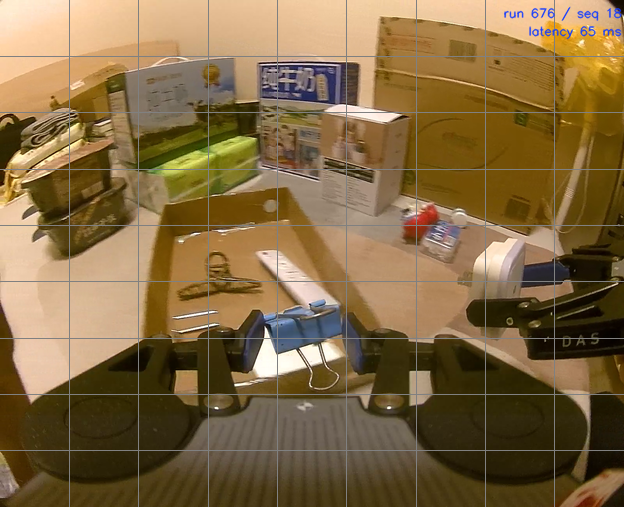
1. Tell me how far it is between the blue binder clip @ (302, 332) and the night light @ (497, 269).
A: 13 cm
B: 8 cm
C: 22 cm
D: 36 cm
A
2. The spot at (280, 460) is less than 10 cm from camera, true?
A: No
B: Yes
B
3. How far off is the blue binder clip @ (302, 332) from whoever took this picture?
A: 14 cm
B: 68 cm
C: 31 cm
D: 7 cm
A
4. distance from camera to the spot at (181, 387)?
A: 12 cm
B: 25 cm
B
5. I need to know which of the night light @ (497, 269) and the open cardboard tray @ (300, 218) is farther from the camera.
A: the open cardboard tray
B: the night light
A
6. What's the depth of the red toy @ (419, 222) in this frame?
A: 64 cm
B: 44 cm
B
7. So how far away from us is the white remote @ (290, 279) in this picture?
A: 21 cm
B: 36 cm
B
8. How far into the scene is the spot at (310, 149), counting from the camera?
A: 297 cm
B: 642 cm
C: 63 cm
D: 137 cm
C
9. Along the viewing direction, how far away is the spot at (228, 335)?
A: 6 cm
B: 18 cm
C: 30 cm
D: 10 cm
D
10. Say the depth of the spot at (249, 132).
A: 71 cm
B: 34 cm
A
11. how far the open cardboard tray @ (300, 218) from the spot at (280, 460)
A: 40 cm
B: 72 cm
A
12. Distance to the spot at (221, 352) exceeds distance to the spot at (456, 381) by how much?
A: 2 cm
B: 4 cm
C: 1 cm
A
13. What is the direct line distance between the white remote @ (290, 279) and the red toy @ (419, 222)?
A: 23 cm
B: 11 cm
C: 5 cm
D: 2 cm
A
